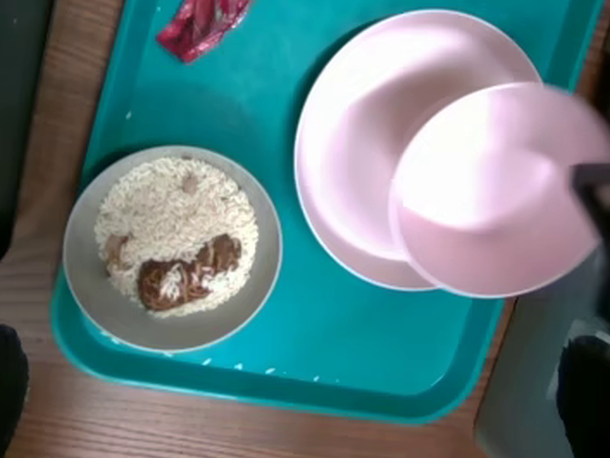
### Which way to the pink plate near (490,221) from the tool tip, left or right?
right

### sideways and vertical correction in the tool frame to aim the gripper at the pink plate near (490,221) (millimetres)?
right by 126 / down by 122

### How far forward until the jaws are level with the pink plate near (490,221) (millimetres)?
236

